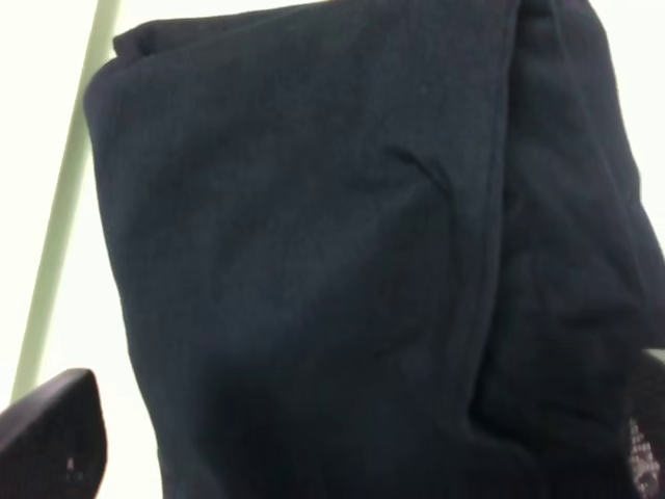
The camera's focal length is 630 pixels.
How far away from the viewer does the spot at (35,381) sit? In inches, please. 9.7 in
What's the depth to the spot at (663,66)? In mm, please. 252 mm
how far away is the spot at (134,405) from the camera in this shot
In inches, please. 9.8 in
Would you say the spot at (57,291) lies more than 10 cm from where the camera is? yes
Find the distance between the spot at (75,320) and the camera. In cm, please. 24.9 cm
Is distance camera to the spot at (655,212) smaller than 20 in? yes
